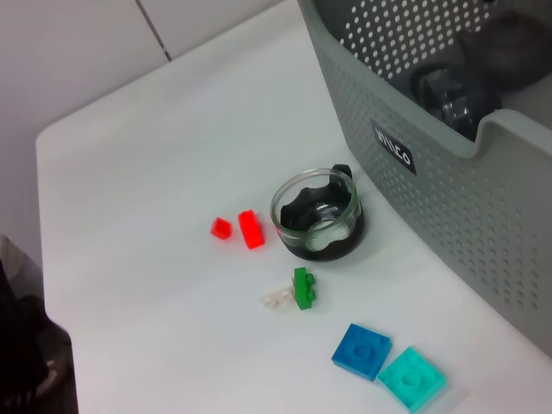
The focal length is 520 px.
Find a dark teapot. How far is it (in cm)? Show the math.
Location: (511, 51)
Edge pixels: (497, 18), (526, 85)
Size in the image = sqrt((526 - 497)^2 + (85 - 18)^2) = 73 px
Physical size: about 7.0 cm
Depth = focal length * physical size / size in the image = 520 * 7.0 / 73 = 49.9 cm
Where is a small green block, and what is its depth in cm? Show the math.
Location: (304, 280)
Edge pixels: (304, 267), (304, 309)
Size in the image = 309 - 267 = 42 px
Physical size: about 3.3 cm
Depth = focal length * physical size / size in the image = 520 * 3.3 / 42 = 40.9 cm
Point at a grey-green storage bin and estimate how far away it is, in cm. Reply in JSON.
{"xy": [476, 198], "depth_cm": 28.9}
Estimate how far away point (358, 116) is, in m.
0.405
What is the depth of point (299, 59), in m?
0.690
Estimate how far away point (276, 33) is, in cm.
76.5
